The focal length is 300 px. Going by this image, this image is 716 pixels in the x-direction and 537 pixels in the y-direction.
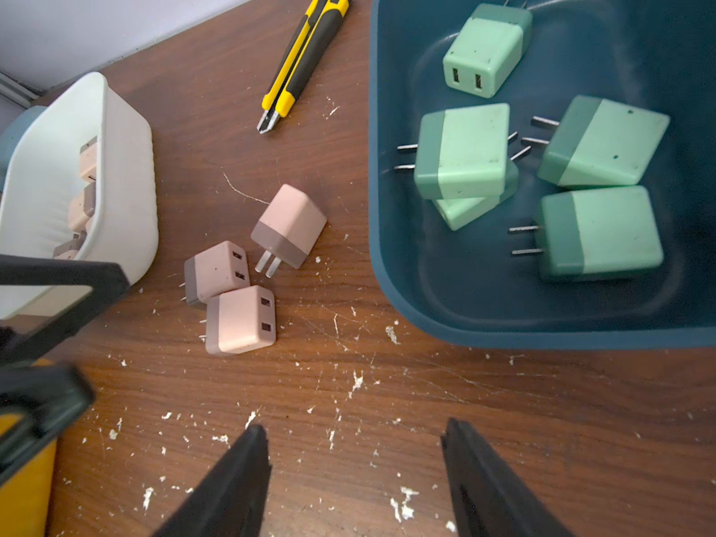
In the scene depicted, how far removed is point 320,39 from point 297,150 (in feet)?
0.359

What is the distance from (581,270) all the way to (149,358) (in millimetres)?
342

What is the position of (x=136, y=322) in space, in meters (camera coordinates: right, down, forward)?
(-0.227, 0.052, 0.298)

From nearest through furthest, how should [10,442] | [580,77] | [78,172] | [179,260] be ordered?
[10,442] → [580,77] → [179,260] → [78,172]

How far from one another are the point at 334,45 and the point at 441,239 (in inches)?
9.77

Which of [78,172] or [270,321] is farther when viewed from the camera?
[78,172]

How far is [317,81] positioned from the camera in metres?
0.316

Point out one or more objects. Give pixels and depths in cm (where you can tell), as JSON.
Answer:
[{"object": "teal bin", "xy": [554, 333]}, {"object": "white bin", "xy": [126, 186], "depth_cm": 29.3}]

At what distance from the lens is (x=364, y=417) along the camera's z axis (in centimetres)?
19.6

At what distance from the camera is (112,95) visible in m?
0.330

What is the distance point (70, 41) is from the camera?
475 millimetres

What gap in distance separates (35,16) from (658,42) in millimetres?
758

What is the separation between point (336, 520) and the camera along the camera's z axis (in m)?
0.183

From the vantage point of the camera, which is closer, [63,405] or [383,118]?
[63,405]

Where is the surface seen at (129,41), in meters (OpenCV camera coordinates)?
(-0.364, -0.335, 0.464)

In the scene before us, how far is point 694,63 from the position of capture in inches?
6.23

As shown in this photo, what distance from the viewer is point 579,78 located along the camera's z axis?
211 millimetres

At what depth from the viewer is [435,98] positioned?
24.4 cm
